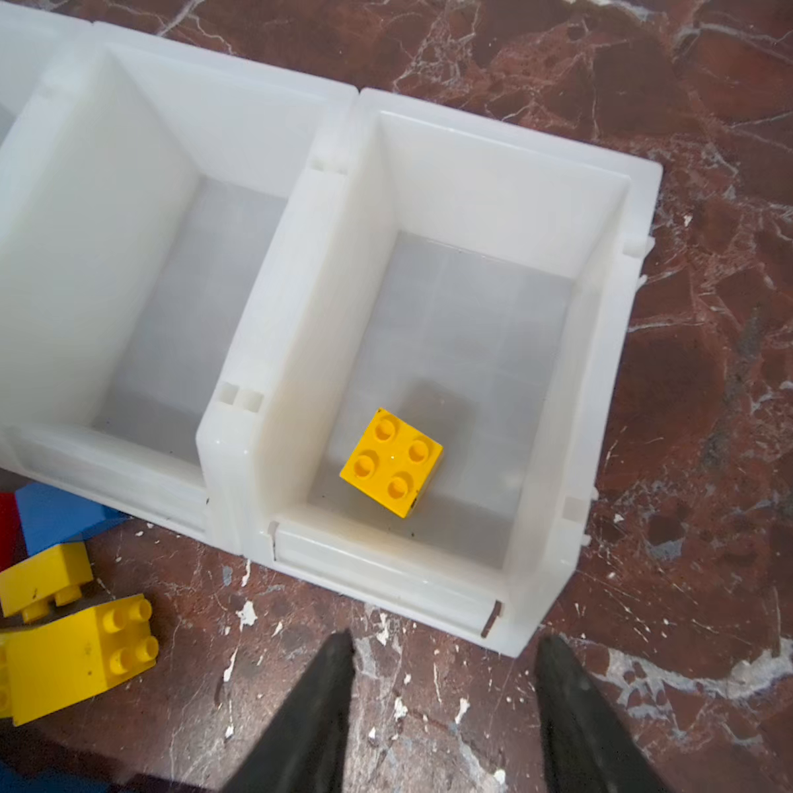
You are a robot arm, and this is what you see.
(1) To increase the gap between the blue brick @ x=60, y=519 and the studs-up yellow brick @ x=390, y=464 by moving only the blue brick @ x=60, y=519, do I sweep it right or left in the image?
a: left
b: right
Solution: a
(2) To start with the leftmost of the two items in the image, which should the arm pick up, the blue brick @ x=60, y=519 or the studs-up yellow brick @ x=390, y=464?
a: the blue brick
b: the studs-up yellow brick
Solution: a
